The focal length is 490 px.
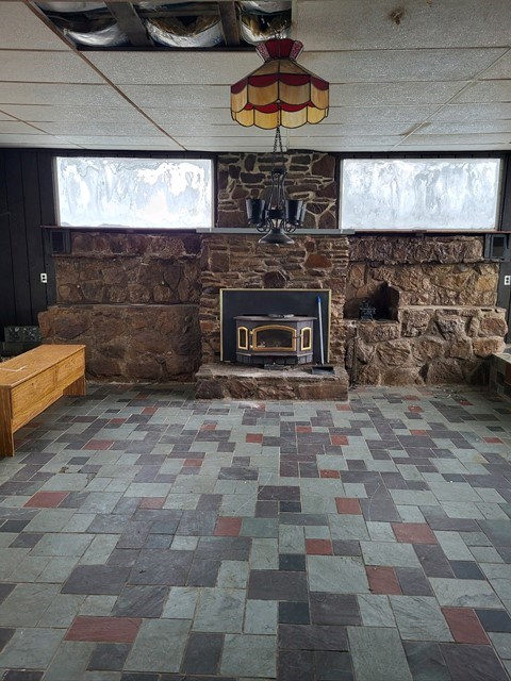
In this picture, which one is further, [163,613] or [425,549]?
[425,549]

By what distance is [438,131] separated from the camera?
4.29 meters

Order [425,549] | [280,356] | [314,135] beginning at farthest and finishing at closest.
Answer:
[280,356]
[314,135]
[425,549]

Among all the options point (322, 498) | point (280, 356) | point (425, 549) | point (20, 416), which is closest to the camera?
point (425, 549)

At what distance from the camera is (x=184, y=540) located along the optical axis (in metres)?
2.62

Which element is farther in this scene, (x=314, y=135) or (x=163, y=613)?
(x=314, y=135)

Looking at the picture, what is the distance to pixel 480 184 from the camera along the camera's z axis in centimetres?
548

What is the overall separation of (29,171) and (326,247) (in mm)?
3362

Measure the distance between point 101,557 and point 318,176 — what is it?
4.34m

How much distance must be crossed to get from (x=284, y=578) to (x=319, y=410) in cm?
250

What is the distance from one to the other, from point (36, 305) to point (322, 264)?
3.28m

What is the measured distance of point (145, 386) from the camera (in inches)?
220

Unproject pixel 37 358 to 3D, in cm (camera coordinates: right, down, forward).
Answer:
(-199, 16, 451)

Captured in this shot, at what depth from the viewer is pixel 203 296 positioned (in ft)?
17.7

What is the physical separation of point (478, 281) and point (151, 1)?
4.70m

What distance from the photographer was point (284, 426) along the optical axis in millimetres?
4320

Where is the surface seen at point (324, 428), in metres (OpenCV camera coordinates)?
(0.59, 0.76, 4.27)

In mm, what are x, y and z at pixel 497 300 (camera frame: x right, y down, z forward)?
(2766, -456, 5633)

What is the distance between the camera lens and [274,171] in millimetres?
3549

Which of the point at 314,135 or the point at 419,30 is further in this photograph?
the point at 314,135

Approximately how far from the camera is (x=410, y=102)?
11.0 ft

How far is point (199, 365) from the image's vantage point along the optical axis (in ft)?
18.8

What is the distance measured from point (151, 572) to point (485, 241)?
4.86 metres
